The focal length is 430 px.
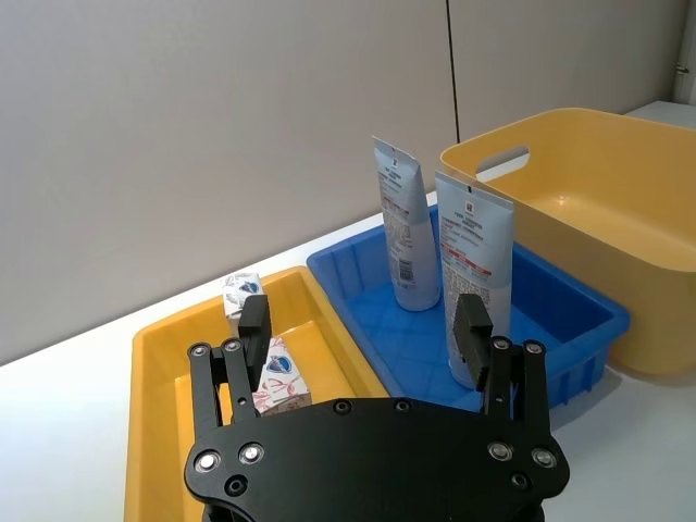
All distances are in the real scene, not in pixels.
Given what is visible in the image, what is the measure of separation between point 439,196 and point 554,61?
459mm

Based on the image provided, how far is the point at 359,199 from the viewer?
63.5cm

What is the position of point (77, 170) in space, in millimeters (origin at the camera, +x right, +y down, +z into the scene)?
(-287, -97, 452)

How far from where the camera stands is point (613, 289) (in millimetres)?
315

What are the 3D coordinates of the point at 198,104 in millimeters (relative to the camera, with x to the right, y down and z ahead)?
(-169, -179, 485)

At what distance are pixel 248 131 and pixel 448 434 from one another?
19.02 inches

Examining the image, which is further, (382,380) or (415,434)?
(382,380)

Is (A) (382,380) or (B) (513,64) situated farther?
(B) (513,64)

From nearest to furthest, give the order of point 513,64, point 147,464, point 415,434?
point 415,434 → point 147,464 → point 513,64

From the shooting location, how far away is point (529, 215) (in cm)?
36.5

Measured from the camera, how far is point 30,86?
1.332 ft

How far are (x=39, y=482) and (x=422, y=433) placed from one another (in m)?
0.402

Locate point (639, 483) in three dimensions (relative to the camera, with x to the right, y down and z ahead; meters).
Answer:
(0.191, 0.144, 0.276)

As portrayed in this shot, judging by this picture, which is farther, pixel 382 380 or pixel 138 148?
pixel 138 148

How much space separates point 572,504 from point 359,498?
24.4cm

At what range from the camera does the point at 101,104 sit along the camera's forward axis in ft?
1.443

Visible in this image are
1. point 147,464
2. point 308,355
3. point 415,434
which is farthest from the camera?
point 308,355

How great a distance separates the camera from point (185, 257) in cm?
55.0

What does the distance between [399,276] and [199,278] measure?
28.8cm

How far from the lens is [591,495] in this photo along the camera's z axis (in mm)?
272

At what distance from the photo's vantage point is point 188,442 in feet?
1.208

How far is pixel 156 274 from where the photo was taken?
540 millimetres

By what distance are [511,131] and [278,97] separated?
0.274 meters
